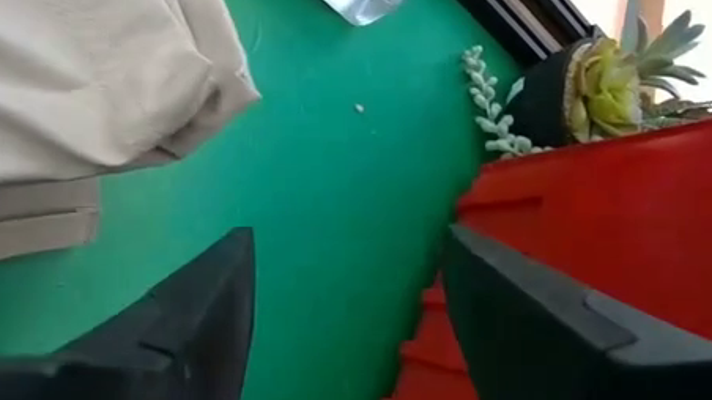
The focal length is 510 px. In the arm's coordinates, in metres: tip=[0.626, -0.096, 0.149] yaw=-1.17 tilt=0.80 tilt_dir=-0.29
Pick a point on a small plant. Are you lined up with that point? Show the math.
Small plant: pixel (607, 79)
Spot straight below the gripper: (145, 272)
Gap right in the image ≈ 0.248 m
Gap up in the image ≈ 0.120 m
Image right, in the arm's axes = (cos(yaw), sin(yaw)) = (cos(-1.17), sin(-1.17)) = (0.390, -0.921)
Image up, in the arm's axes = (-sin(yaw), cos(yaw)) = (0.921, 0.390)
Move = gap right * image right + gap up * image up = 0.248 * (0.390, -0.921) + 0.120 * (0.921, 0.390) = (0.207, -0.182) m
Target = tip + move = (0.626, -0.096) + (0.207, -0.182) = (0.833, -0.278) m
Length of the move = sqrt(0.207^2 + (-0.182)^2) = 0.276 m
Lined up (within 0.02 m)? 0.276 >= 0.02, so no
